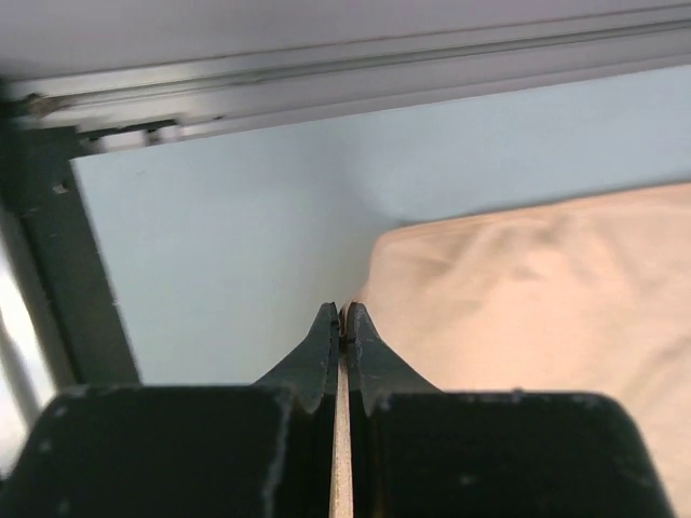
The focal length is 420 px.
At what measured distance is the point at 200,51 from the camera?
9.84 inches

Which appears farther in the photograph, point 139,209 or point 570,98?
point 570,98

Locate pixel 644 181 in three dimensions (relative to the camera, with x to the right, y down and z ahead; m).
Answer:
(0.218, -0.060, 0.308)

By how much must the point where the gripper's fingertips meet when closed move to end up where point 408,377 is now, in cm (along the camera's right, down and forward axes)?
(1.4, 0.5, -6.5)

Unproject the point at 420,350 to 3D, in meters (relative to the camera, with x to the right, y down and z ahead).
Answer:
(0.046, 0.057, 0.275)

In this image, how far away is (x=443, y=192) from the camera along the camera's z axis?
0.27 meters

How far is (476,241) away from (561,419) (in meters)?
0.25

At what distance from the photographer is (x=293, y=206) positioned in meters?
0.24

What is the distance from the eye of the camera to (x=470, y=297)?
0.28 meters

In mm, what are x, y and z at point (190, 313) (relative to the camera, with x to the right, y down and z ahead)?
(-90, 29, 240)

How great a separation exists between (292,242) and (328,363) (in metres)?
0.16

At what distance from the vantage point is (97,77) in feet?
0.81

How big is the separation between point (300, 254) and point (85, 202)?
0.379ft

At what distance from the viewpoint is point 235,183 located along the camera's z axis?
9.17 inches

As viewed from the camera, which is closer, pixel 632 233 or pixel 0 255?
pixel 0 255

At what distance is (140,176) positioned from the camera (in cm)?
22.0

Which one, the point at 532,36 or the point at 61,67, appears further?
the point at 532,36

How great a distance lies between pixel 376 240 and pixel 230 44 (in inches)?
5.74

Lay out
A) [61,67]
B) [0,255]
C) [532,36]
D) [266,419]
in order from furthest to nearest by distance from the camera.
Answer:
1. [532,36]
2. [61,67]
3. [0,255]
4. [266,419]

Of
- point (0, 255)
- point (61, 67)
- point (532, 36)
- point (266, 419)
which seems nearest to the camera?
point (266, 419)

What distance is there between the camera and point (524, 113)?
27.2 cm

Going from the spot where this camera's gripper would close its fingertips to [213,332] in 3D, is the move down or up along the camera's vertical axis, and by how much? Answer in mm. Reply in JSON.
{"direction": "down", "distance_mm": 23}

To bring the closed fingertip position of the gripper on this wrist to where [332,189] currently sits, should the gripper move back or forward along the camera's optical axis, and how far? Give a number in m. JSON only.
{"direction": "forward", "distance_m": 0.098}

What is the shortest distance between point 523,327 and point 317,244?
155 mm

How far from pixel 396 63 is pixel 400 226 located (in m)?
0.12

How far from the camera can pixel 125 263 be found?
0.23 meters

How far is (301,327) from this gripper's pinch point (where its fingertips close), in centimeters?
11.5
